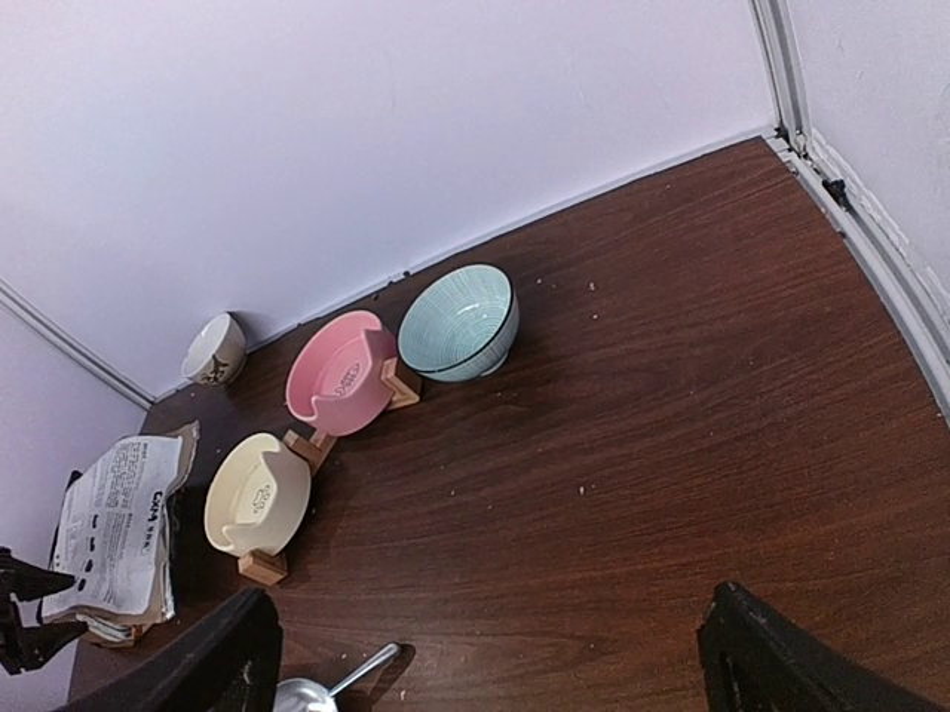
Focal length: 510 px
the scoop at (299,693) along-axis offset from the fingertips (millimetres)	112
the pale blue bowl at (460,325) L/R of the gripper	left
the scoop at (299,693) sideways distance from gripper (millimetres)	left by 141
jaw tips to the pale blue bowl forward along the gripper's axis (millimetres)	361
